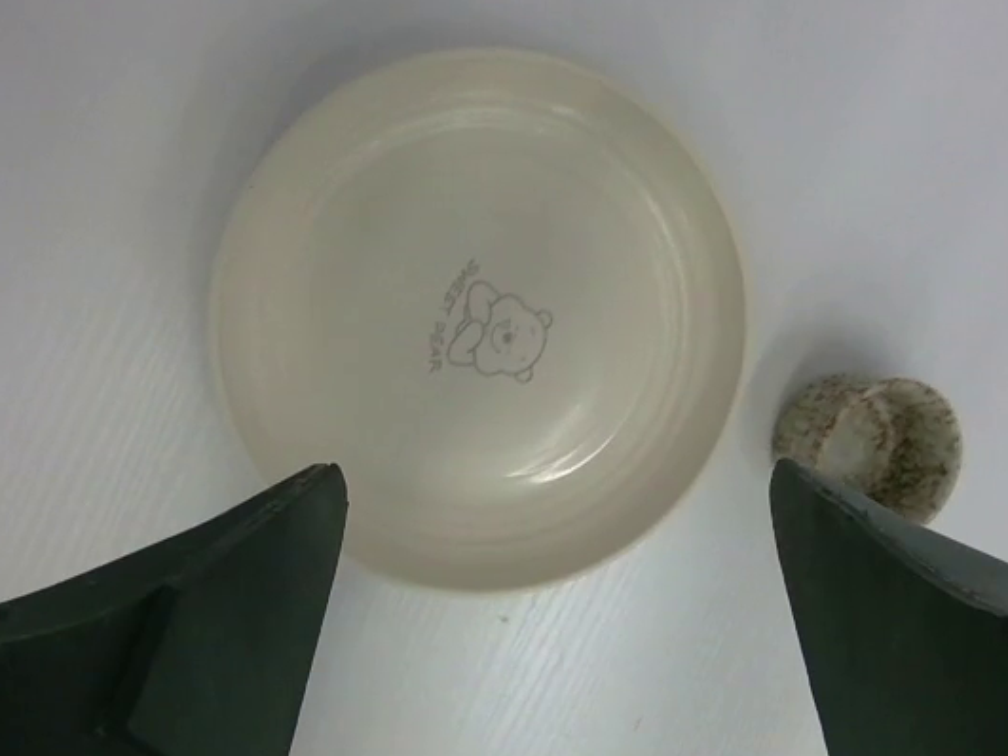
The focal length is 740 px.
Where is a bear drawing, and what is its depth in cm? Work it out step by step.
Pixel: (500, 331)
Edges: (462, 321), (543, 348)
Size in the image = sqrt((543 - 462)^2 + (348 - 321)^2) = 85 px
Actual size ≈ 3.4 cm
Distance = focal length * actual size / size in the image = 740 * 3.4 / 85 = 29.6 cm
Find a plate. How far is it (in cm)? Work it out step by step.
Pixel: (479, 280)
Edges: (287, 135), (676, 499)
Size in the image = sqrt((676 - 287)^2 + (499 - 135)^2) = 533 px
Actual size ≈ 19.8 cm
Distance = focal length * actual size / size in the image = 740 * 19.8 / 533 = 27.5 cm
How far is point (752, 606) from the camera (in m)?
0.342
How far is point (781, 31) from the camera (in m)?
0.300
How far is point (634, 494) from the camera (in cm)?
30.5
